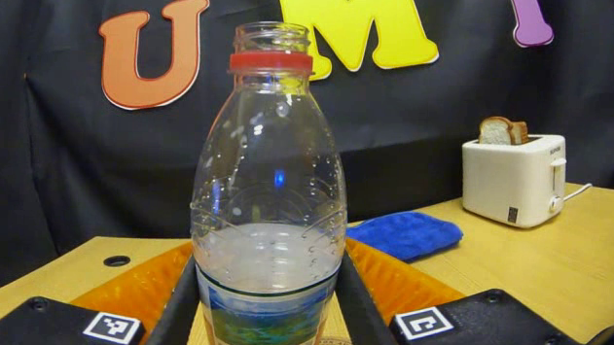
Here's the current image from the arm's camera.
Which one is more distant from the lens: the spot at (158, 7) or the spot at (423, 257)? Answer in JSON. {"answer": "spot at (158, 7)"}
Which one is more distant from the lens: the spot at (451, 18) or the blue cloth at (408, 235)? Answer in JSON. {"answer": "spot at (451, 18)"}
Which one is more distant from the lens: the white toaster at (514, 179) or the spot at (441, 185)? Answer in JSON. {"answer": "spot at (441, 185)"}
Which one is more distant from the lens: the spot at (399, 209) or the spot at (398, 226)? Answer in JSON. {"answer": "spot at (399, 209)"}
